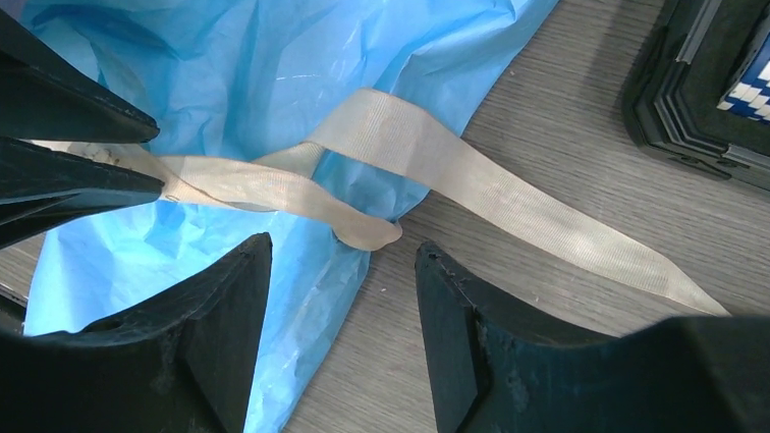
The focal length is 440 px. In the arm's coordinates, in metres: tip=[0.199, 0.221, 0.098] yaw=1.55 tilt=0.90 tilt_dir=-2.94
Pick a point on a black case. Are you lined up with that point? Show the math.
Black case: at (691, 134)
Spot straight below the gripper: (352, 245)
Gap right in the picture ≈ 0.116 m
Gap up in the picture ≈ 0.040 m
Picture right, in the arm's axes = (cos(yaw), sin(yaw)) = (cos(1.55), sin(1.55)) = (0.021, 1.000)
Picture up, in the arm's axes = (-sin(yaw), cos(yaw)) = (-1.000, 0.021)
Move = gap right × picture right + gap up × picture up = 0.116 × (0.021, 1.000) + 0.040 × (-1.000, 0.021) = (-0.038, 0.117) m
Target = tip + move = (0.199, 0.221) + (-0.038, 0.117) = (0.161, 0.338) m
Length of the move = √((-0.038)² + 0.117²) = 0.123 m
Lined up (within 0.02 m)? 0.123 ≥ 0.02, so no
